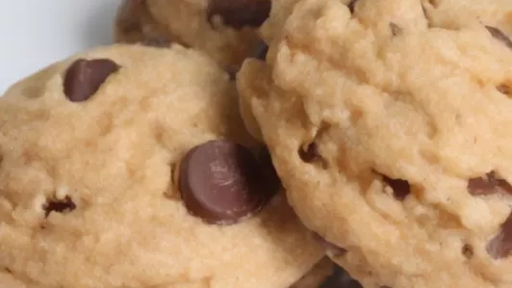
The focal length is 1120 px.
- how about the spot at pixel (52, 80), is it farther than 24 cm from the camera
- no
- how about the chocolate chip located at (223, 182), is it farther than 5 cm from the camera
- yes
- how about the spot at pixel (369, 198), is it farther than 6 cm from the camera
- yes
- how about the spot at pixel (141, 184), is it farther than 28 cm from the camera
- no
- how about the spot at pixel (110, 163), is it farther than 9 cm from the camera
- yes
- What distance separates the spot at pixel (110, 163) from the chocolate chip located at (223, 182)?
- roughly 0.012 m
